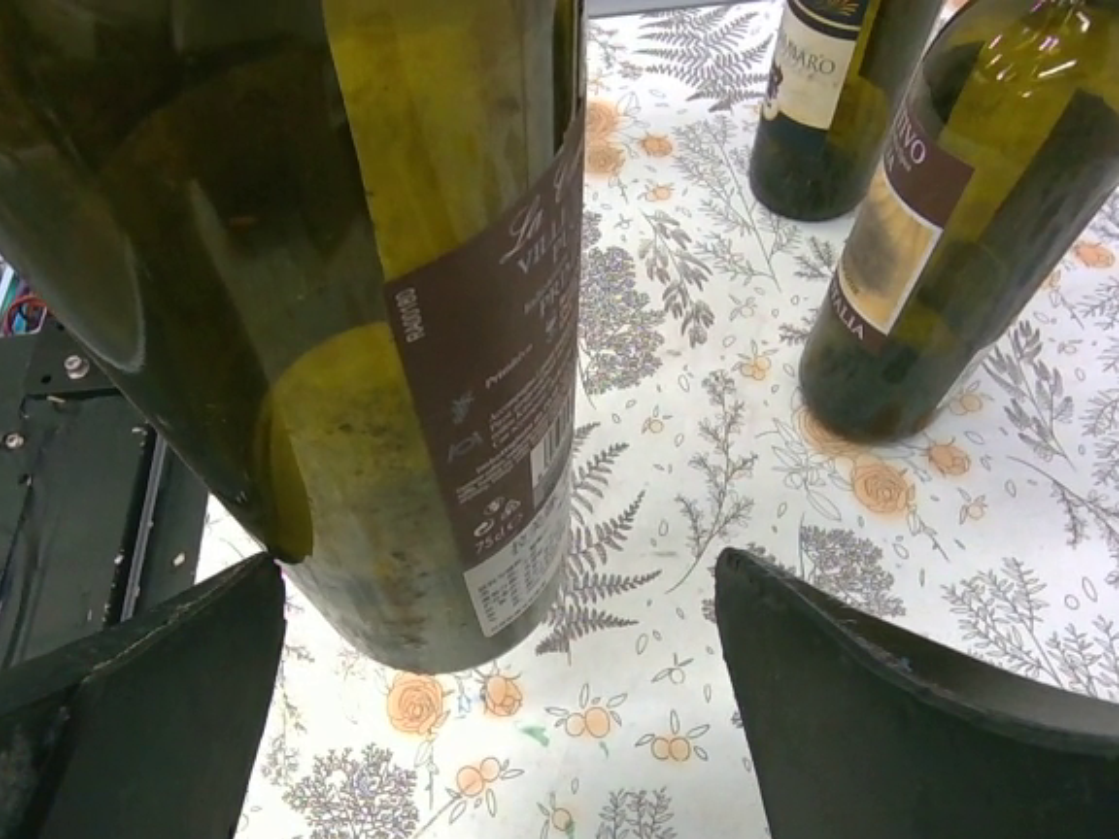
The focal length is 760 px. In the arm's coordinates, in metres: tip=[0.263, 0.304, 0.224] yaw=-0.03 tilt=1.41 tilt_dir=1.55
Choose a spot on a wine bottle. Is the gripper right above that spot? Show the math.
Wine bottle: pixel (999, 164)
Going straight down, the gripper lands at: (531, 766)
Offset right in the image ≈ 0.160 m
Offset up in the image ≈ 0.150 m
Image right, in the arm's axes = (cos(yaw), sin(yaw)) = (cos(-0.03), sin(-0.03)) = (1.000, -0.030)
Image up, in the arm's axes = (-sin(yaw), cos(yaw)) = (0.030, 1.000)
Move = offset right × image right + offset up × image up = 0.160 × (1.000, -0.030) + 0.150 × (0.030, 1.000) = (0.165, 0.145) m
Goal = tip + move = (0.263, 0.304) + (0.165, 0.145) = (0.428, 0.449) m
Length of the move = √(0.165² + 0.145²) = 0.220 m
Lined up (within 0.02 m)? 0.220 ≥ 0.02, so no
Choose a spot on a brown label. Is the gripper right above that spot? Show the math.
Brown label: pixel (917, 185)
Going straight down, the gripper lands at: (531, 766)
Offset right in the image ≈ 0.144 m
Offset up in the image ≈ 0.162 m
Image right, in the arm's axes = (cos(yaw), sin(yaw)) = (cos(-0.03), sin(-0.03)) = (1.000, -0.030)
Image up, in the arm's axes = (-sin(yaw), cos(yaw)) = (0.030, 1.000)
Move = offset right × image right + offset up × image up = 0.144 × (1.000, -0.030) + 0.162 × (0.030, 1.000) = (0.149, 0.158) m
Goal = tip + move = (0.263, 0.304) + (0.149, 0.158) = (0.412, 0.462) m
Length of the move = √(0.149² + 0.158²) = 0.217 m
Lined up (within 0.02 m)? 0.217 ≥ 0.02, so no
